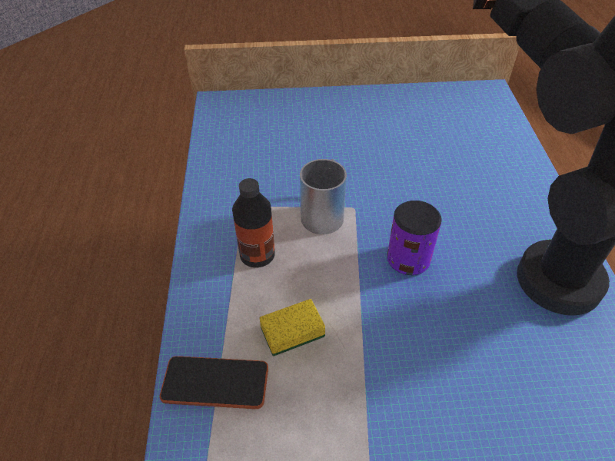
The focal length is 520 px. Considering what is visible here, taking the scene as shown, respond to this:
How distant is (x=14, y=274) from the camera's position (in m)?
1.742

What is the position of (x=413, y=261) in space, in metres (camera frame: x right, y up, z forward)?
(0.172, -0.050, 0.843)

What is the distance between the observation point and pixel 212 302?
842 mm

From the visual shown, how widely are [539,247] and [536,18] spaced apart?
364 millimetres

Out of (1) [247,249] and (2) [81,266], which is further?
(2) [81,266]

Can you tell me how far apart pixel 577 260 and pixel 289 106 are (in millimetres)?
697

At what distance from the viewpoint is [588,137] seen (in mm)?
2203

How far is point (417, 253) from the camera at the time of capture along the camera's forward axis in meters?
0.828

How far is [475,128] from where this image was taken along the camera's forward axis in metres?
1.138

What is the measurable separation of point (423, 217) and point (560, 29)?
313mm

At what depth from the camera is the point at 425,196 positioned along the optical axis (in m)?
1.000

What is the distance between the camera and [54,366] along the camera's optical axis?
59.83 inches

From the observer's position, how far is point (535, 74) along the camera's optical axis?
2.523 metres

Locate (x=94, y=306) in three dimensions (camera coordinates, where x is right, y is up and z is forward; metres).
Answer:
(-0.672, -0.242, 1.655)

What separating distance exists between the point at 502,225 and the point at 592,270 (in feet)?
0.642

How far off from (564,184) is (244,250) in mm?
487

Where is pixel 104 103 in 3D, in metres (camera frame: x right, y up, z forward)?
(-0.926, 0.582, 2.393)

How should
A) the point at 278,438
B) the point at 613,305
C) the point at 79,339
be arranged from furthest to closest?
1. the point at 79,339
2. the point at 613,305
3. the point at 278,438

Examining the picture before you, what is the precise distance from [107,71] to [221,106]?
5.451 ft

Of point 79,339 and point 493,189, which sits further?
point 79,339

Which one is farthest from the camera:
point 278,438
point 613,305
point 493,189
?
point 493,189

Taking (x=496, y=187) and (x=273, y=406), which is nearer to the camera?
(x=273, y=406)

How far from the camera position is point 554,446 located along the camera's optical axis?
0.688 m
